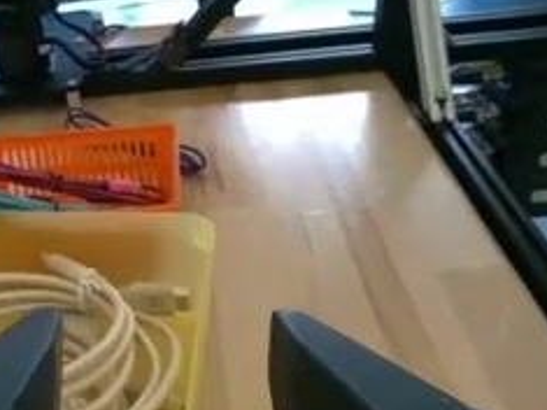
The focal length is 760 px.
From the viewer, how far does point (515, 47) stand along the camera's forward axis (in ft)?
2.569

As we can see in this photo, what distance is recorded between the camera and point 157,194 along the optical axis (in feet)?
1.624

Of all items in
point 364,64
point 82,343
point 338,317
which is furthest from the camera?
point 364,64

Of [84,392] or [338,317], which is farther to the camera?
[338,317]

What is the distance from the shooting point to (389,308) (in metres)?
0.491

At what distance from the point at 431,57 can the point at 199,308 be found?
14.28 inches

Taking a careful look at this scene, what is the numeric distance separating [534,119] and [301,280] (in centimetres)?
40.5

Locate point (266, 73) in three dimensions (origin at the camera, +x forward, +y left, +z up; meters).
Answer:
(0.759, 0.011, 0.129)

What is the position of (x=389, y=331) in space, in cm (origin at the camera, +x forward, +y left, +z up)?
(47.5, -6.5, -7.5)

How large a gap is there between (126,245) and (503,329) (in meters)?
0.225

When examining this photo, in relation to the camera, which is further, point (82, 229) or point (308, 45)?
point (308, 45)

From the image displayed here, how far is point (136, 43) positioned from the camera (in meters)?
0.796

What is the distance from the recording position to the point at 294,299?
1.625ft

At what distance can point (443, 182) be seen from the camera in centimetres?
61.4

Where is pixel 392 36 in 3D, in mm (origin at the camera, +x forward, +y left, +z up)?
(745, -104, 157)

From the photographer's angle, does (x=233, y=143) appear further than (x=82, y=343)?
Yes

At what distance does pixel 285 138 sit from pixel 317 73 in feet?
0.420

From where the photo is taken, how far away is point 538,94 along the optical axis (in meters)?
0.804

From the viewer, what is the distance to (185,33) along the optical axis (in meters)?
0.743

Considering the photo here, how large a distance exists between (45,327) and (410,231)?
19.02 inches

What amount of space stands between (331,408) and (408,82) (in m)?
0.669

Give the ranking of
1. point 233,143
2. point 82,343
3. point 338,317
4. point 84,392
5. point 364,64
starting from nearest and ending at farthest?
point 84,392 < point 82,343 < point 338,317 < point 233,143 < point 364,64

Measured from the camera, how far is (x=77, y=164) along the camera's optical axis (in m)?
0.537
